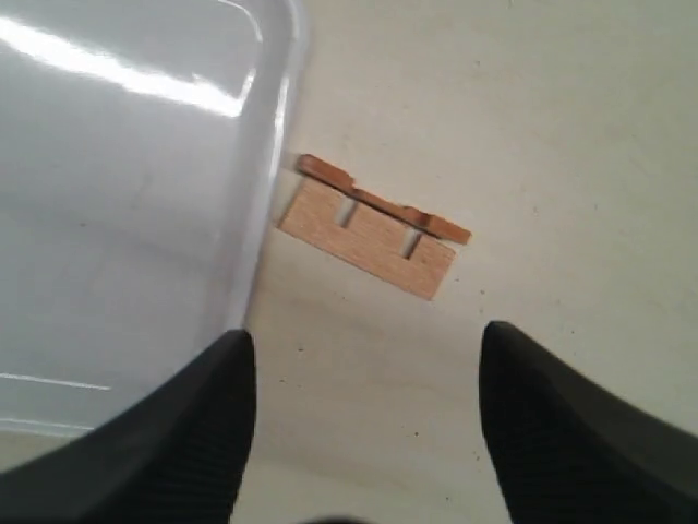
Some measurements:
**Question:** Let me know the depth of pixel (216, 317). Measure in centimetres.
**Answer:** 22.1

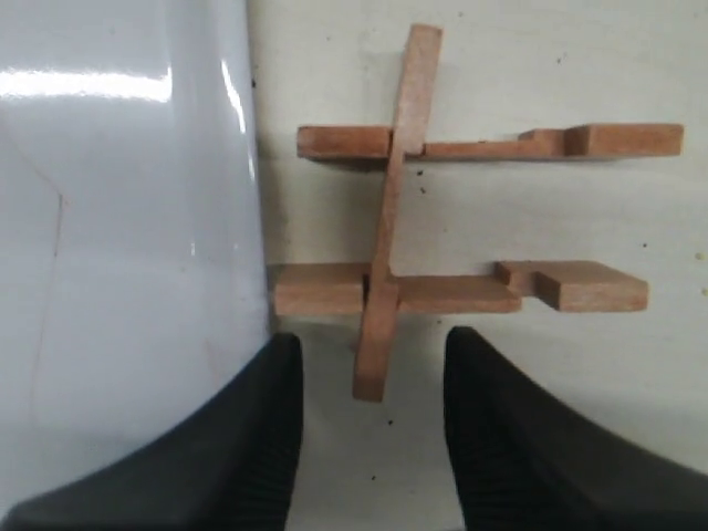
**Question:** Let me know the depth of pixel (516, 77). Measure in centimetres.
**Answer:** 12.9

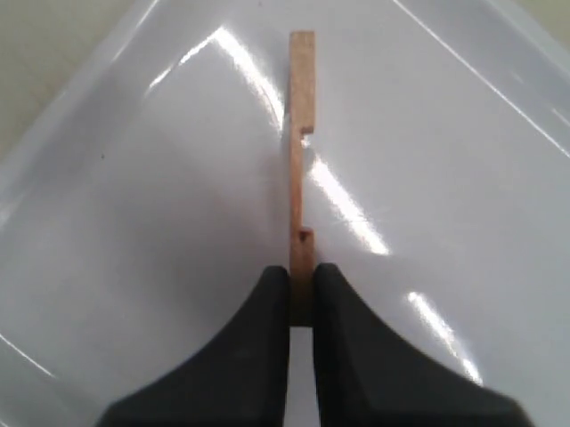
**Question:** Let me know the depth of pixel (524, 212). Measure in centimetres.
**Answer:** 14.6

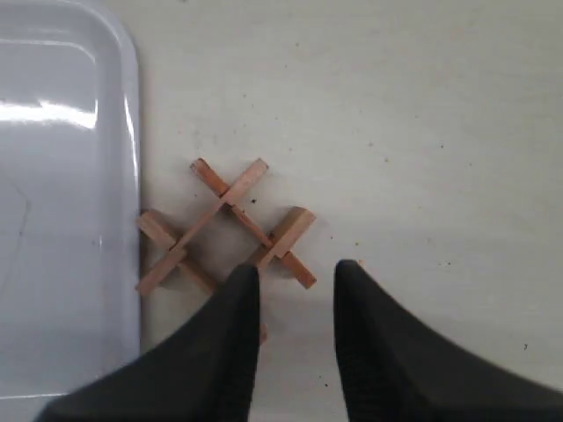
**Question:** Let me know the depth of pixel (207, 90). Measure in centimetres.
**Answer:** 20.6

